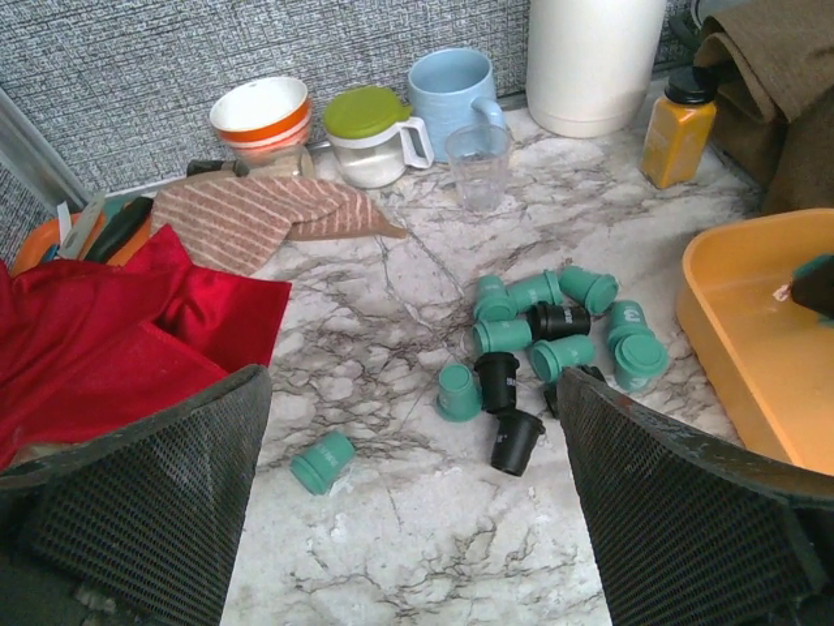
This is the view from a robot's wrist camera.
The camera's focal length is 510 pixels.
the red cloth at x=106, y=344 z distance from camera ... 17.5 inches.
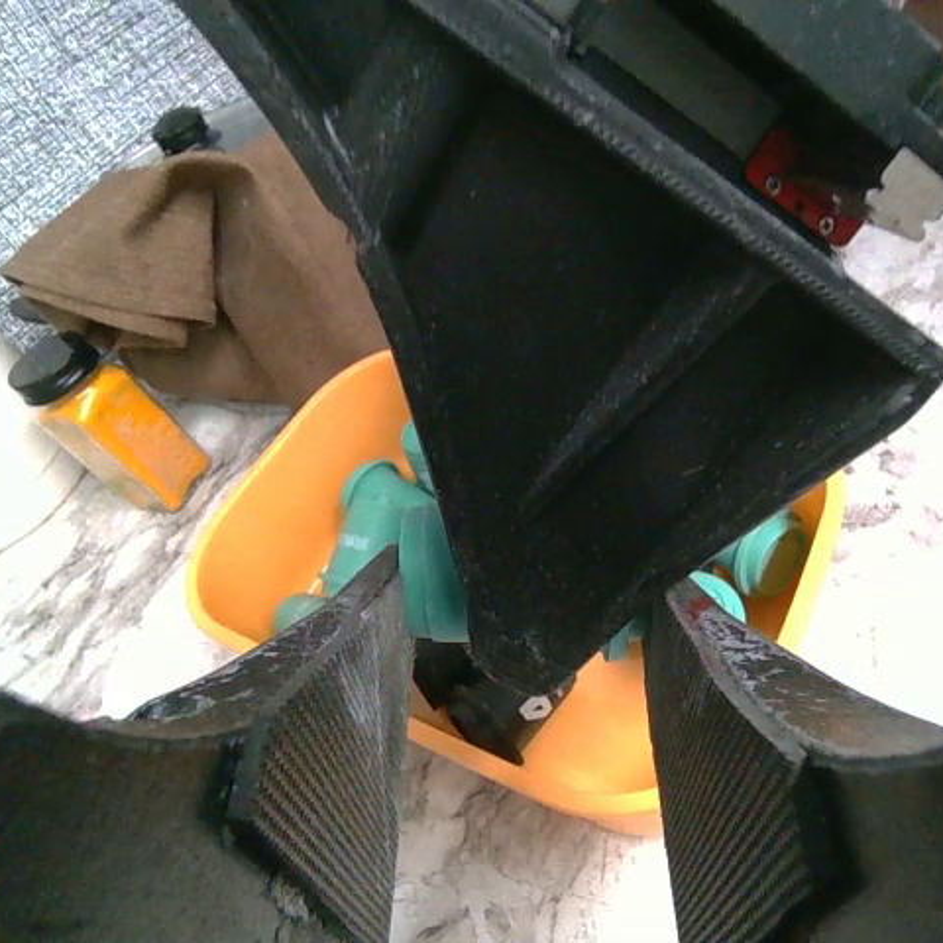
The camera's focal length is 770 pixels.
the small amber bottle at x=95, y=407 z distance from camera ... 15.6 inches.
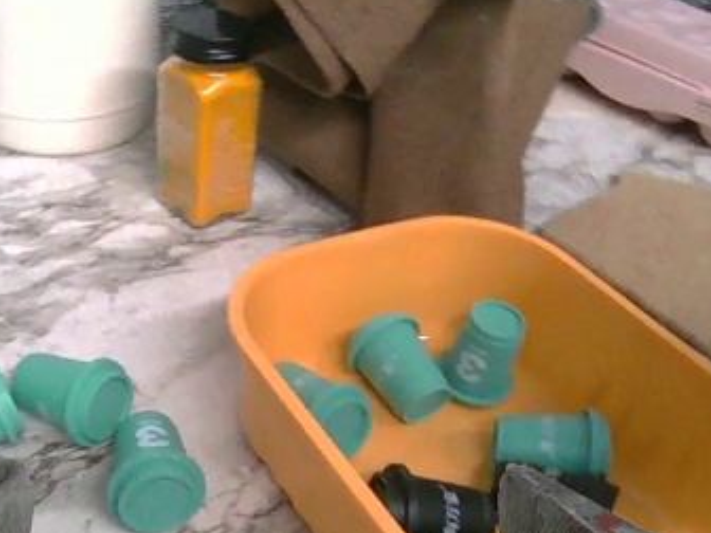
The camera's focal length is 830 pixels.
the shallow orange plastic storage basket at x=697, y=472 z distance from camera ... 12.9 inches.
